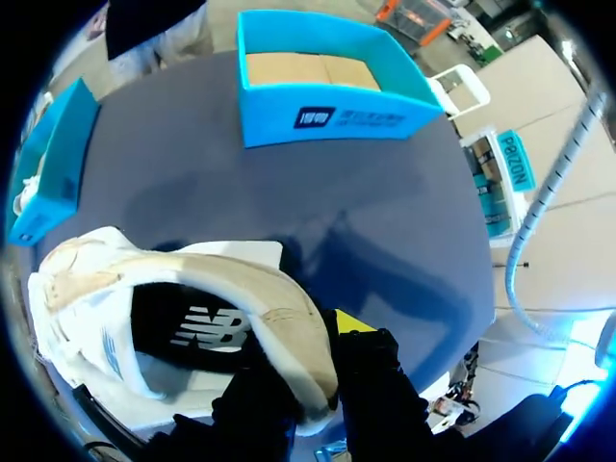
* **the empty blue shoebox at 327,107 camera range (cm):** 25.0
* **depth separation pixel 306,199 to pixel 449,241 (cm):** 10.5
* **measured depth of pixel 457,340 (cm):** 42.1
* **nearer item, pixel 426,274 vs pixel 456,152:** pixel 426,274
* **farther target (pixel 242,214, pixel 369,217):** pixel 369,217
